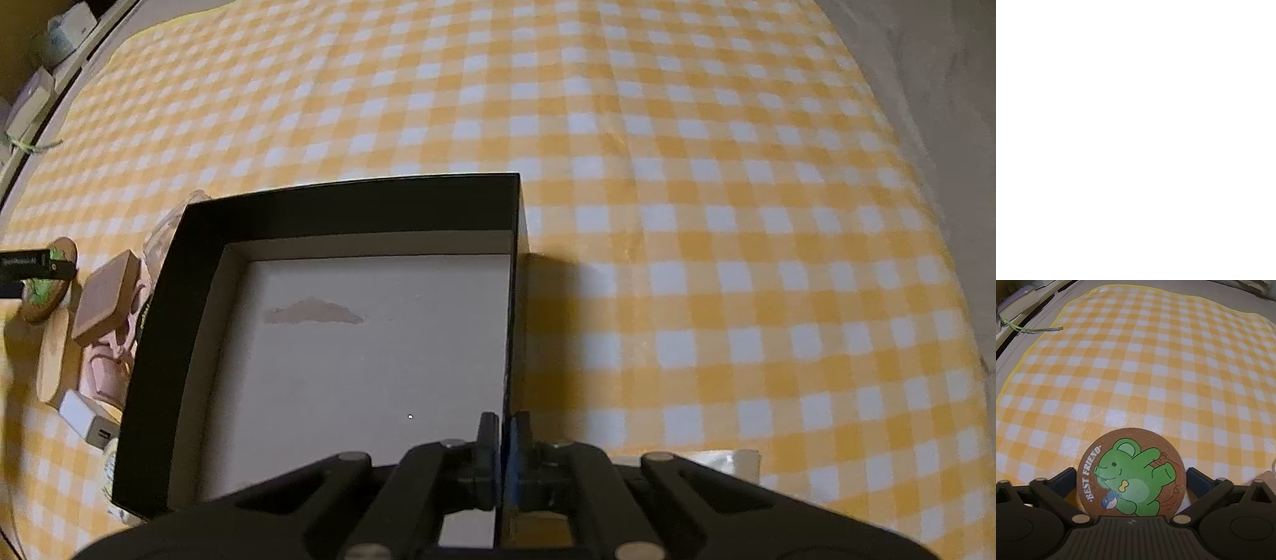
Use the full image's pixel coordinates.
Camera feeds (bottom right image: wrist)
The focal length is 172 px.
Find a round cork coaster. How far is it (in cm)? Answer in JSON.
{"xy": [1131, 473], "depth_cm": 10.7}
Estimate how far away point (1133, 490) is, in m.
0.103
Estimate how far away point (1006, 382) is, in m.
0.182
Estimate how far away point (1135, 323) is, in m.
0.242
